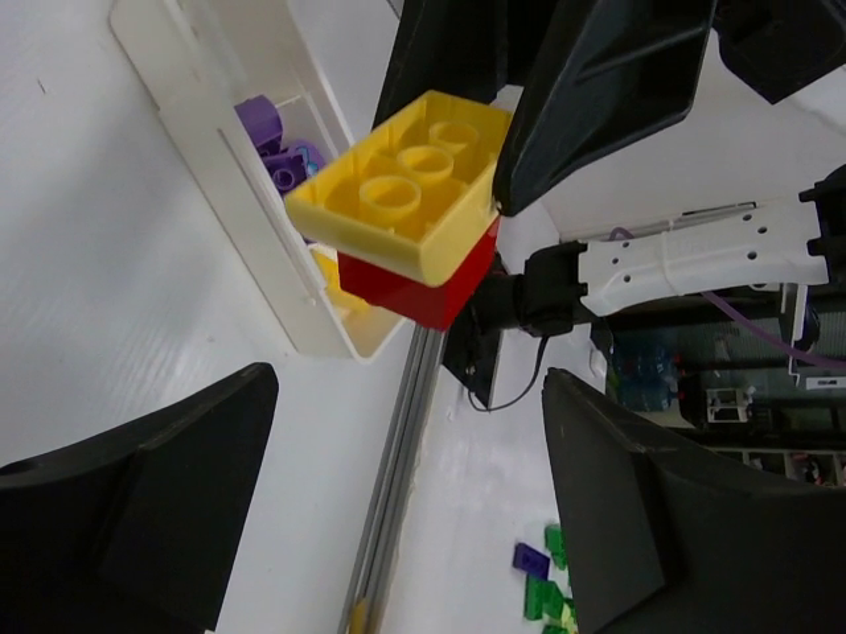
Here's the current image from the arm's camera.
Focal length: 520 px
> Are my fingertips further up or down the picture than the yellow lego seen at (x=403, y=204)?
down
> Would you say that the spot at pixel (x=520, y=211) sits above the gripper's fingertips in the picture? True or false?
true
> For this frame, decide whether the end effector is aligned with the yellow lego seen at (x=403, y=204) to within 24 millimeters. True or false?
false
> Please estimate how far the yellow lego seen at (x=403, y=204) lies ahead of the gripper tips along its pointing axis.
9 millimeters
